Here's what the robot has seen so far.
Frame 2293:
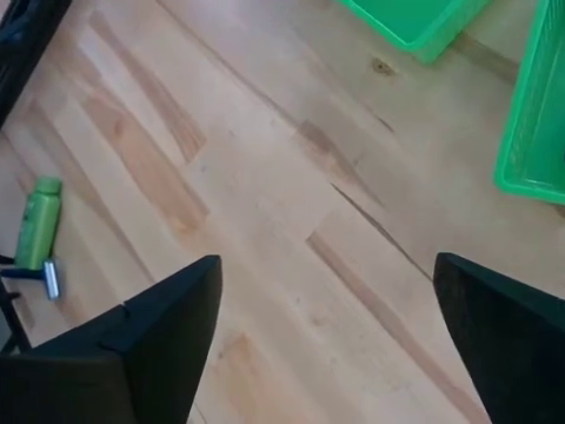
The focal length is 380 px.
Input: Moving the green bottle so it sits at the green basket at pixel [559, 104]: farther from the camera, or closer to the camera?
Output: closer
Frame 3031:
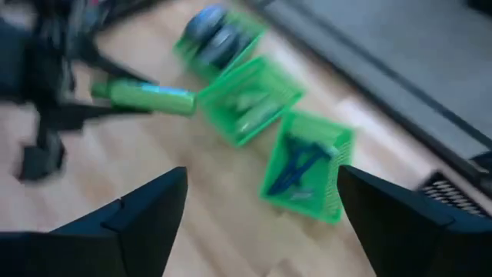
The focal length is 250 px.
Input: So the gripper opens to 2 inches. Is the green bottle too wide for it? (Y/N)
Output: N
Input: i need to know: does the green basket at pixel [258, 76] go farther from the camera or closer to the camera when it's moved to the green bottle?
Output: closer
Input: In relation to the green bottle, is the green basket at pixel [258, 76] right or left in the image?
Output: right
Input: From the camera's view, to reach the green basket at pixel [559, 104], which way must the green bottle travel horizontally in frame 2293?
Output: right
